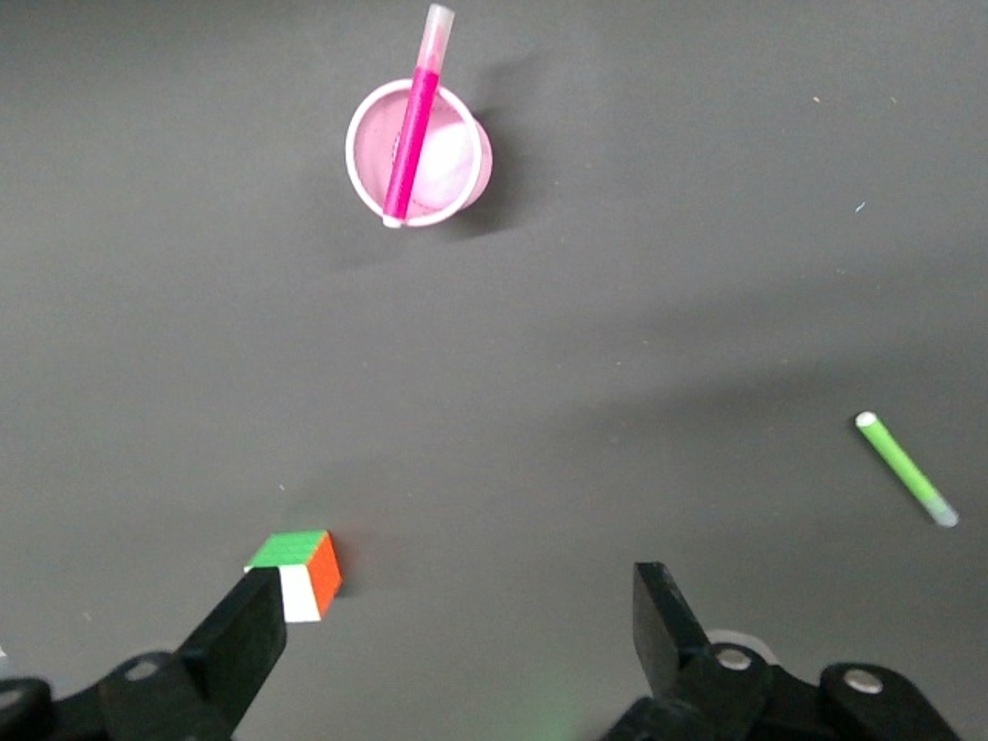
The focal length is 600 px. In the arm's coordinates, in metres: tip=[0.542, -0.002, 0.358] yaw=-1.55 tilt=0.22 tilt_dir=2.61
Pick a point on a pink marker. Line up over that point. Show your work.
Pink marker: pixel (412, 119)
Spot straight below the gripper: (534, 335)
Error right in the image ≈ -0.066 m
Error up in the image ≈ 0.159 m
Image right, in the arm's axes = (cos(yaw), sin(yaw)) = (cos(-1.55), sin(-1.55)) = (0.021, -1.000)
Image up, in the arm's axes = (-sin(yaw), cos(yaw)) = (1.000, 0.021)
Move = error right × image right + error up × image up = -0.066 × (0.021, -1.000) + 0.159 × (1.000, 0.021) = (0.158, 0.069) m
Target = tip + move = (0.542, -0.002) + (0.158, 0.069) = (0.700, 0.067) m
Distance to move = √(0.158² + 0.069²) = 0.172 m
Lined up to begin with (within 0.02 m)? 0.172 ≥ 0.02, so no
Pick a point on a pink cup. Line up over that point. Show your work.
Pink cup: pixel (454, 165)
Spot straight below the gripper: (534, 335)
Error right in the image ≈ -0.062 m
Error up in the image ≈ 0.139 m
Image right, in the arm's axes = (cos(yaw), sin(yaw)) = (cos(-1.55), sin(-1.55)) = (0.021, -1.000)
Image up, in the arm's axes = (-sin(yaw), cos(yaw)) = (1.000, 0.021)
Move = error right × image right + error up × image up = -0.062 × (0.021, -1.000) + 0.139 × (1.000, 0.021) = (0.138, 0.065) m
Target = tip + move = (0.542, -0.002) + (0.138, 0.065) = (0.680, 0.063) m
Distance to move = √(0.138² + 0.065²) = 0.153 m
Lined up to begin with (within 0.02 m)? 0.153 ≥ 0.02, so no
